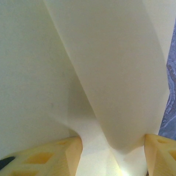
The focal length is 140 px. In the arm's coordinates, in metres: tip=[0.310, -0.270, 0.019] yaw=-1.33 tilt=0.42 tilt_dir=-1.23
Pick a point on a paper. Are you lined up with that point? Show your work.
Paper: pixel (117, 73)
Spot straight below the gripper: (106, 136)
Gap right in the image ≈ 0.007 m
Gap up in the image ≈ 0.045 m
Image right, in the arm's axes = (cos(yaw), sin(yaw)) = (cos(-1.33), sin(-1.33)) = (0.238, -0.971)
Image up, in the arm's axes = (-sin(yaw), cos(yaw)) = (0.971, 0.238)
Move = gap right · image right + gap up · image up = 0.007 · (0.238, -0.971) + 0.045 · (0.971, 0.238) = (0.045, 0.004) m
New position = tip + move = (0.310, -0.270) + (0.045, 0.004) = (0.355, -0.266) m
Distance to move = √(0.045² + 0.004²) = 0.045 m
Lined up (within 0.02 m)? 0.045 ≥ 0.02, so no
